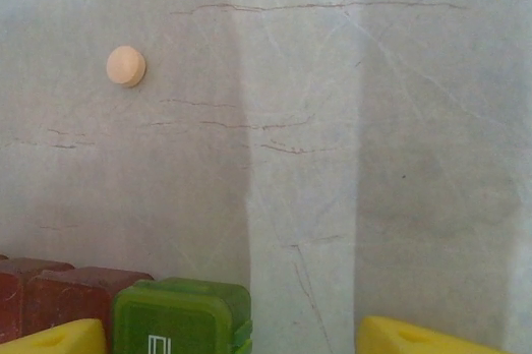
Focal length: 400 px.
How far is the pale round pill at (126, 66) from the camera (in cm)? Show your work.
True span ≈ 1.2 cm
Endpoints: (126, 46), (126, 86)
Apparent span = 86 - 46 = 40 px
Distance from the camera = focal length × true span / apparent span = 400 × 1.2 / 40 = 12.0 cm
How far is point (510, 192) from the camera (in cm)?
8.2
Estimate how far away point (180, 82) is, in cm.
11.3
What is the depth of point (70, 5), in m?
0.129
